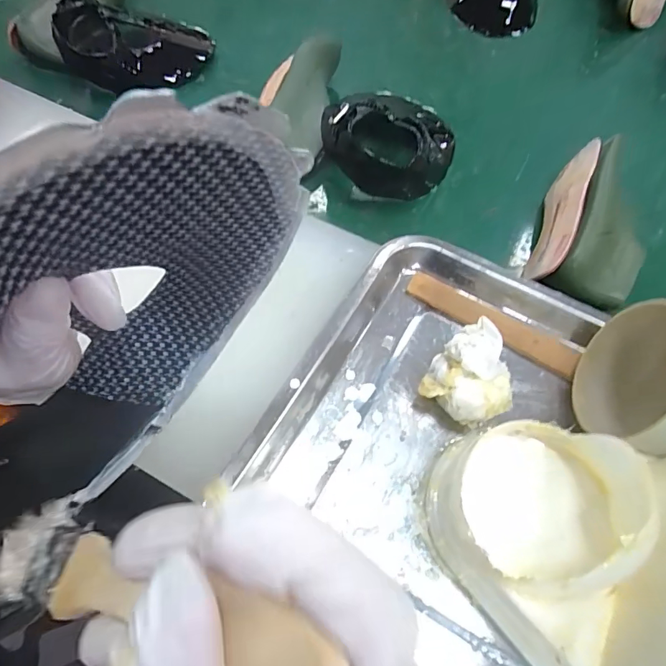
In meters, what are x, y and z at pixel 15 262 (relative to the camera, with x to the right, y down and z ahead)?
(-0.087, -0.019, 0.125)

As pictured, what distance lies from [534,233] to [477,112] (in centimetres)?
18.7

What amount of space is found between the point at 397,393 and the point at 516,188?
296mm

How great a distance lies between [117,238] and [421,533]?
23.5 cm

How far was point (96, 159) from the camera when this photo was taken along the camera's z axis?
0.348 ft

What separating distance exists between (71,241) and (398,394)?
0.773 ft

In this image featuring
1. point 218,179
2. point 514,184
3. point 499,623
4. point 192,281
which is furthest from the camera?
point 514,184

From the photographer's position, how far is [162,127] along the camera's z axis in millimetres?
107

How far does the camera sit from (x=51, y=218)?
11.7 centimetres

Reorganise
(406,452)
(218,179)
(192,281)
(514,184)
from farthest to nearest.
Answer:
1. (514,184)
2. (406,452)
3. (192,281)
4. (218,179)

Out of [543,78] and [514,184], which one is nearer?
[514,184]

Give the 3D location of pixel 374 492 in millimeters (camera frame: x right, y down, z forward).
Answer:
(26, 101, 288)

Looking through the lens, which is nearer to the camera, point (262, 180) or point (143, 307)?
point (262, 180)

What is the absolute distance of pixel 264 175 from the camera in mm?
147

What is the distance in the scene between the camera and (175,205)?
5.66 inches

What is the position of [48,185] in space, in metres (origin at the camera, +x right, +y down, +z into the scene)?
(-0.066, -0.034, 0.105)

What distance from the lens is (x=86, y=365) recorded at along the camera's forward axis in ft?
0.74

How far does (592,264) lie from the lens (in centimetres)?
40.3

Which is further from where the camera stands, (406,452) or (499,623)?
(406,452)

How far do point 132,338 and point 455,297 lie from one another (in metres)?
0.24

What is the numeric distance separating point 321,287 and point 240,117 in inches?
10.03

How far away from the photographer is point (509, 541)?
23.1cm

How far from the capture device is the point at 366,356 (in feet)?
1.11
